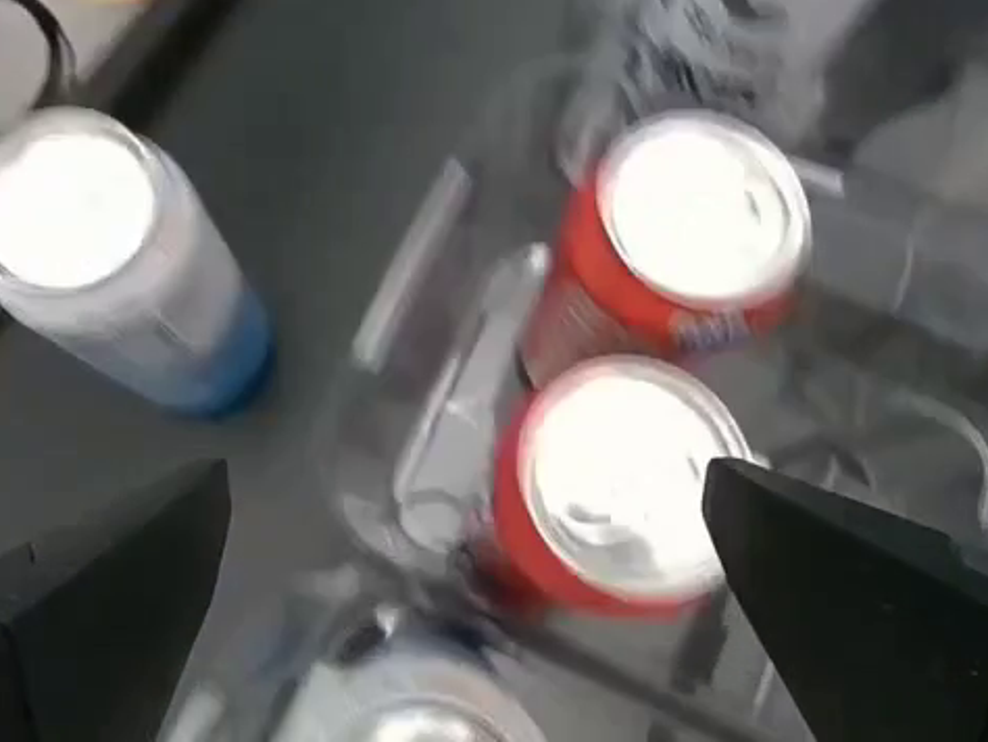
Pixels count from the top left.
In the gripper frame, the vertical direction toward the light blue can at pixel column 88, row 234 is up.
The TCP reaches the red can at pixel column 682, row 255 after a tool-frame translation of 5.6 cm to the right, 2.6 cm up and 7.3 cm forward.
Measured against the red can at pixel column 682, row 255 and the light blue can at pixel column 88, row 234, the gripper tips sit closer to the red can.
